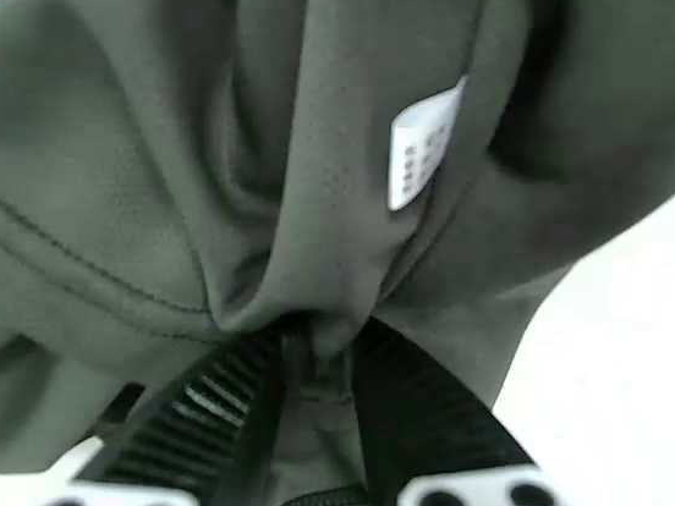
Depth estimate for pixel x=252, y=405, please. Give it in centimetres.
Approximately 9.8 cm.

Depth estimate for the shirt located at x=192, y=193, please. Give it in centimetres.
Approximately 11.1 cm.

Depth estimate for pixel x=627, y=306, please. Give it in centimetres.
Approximately 13.7 cm.

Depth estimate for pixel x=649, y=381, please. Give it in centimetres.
Approximately 14.7 cm.

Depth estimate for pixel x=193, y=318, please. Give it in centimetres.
Approximately 12.1 cm.

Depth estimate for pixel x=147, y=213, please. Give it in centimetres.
Approximately 11.3 cm.

